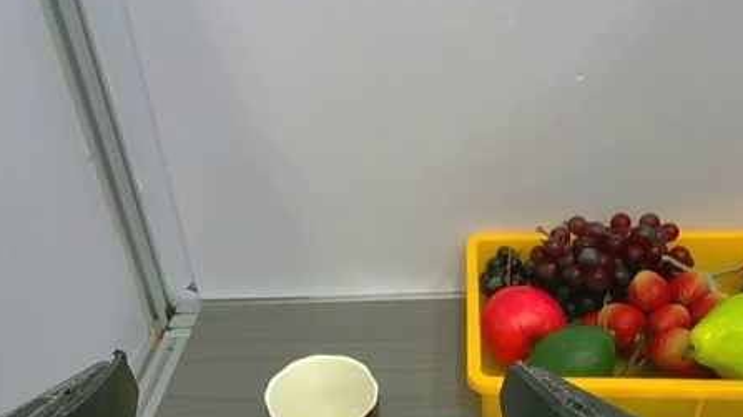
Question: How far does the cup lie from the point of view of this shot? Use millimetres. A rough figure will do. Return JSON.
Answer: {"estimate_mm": 519}

